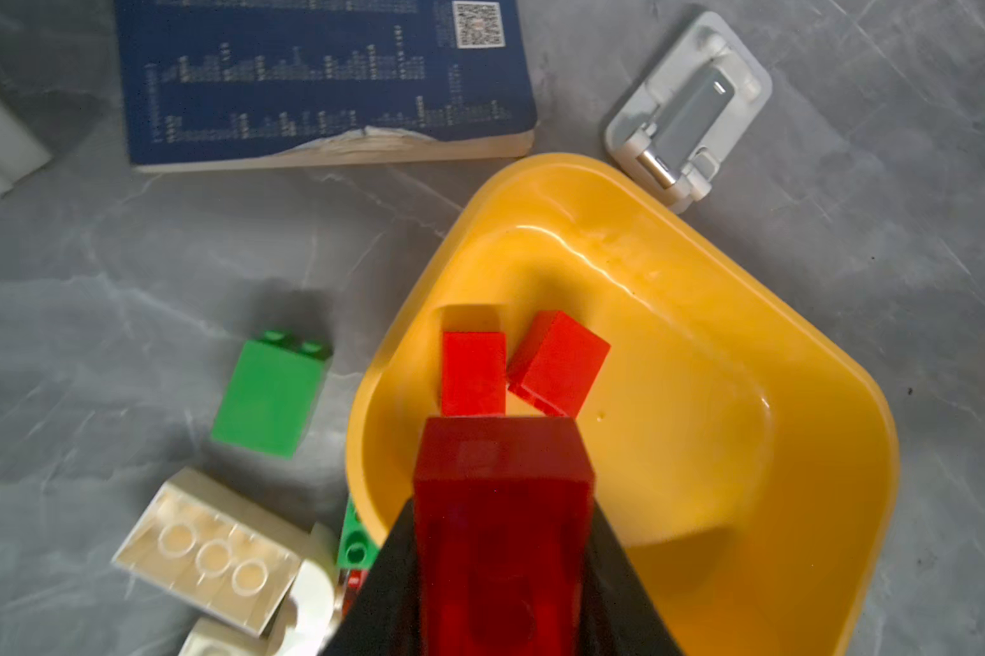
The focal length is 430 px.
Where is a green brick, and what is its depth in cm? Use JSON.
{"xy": [268, 405], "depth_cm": 17.2}
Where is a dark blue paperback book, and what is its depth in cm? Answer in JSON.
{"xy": [319, 25], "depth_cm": 20.5}
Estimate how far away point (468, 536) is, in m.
0.07
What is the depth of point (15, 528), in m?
0.17
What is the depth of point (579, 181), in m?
0.19
